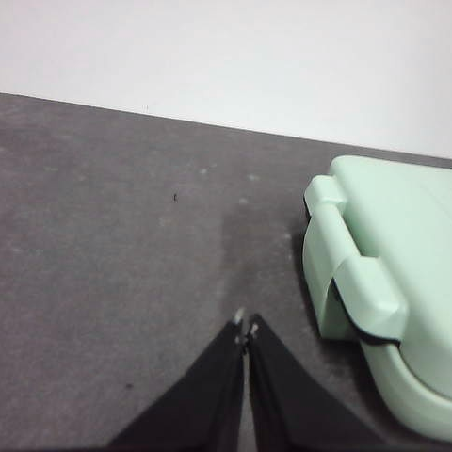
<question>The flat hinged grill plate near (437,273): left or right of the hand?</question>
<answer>For the flat hinged grill plate near (437,273), it's right.</answer>
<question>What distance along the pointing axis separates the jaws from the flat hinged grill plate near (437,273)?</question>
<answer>Around 4.6 inches forward.</answer>
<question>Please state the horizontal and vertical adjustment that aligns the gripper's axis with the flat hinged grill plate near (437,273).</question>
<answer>To center the flat hinged grill plate near (437,273) on the tool axis, the gripper moves 4.3 inches right and 1.6 inches down.</answer>
